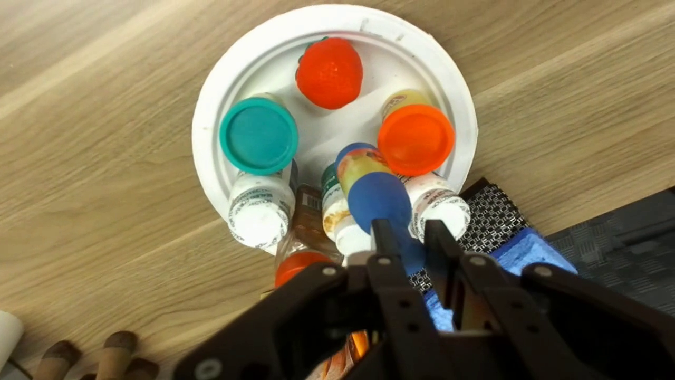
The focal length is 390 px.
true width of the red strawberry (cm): 4.5
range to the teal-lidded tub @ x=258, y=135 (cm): 25.3
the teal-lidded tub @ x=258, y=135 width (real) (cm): 5.0
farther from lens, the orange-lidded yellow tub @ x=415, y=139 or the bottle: orange-lidded yellow tub
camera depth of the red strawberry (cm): 24.7
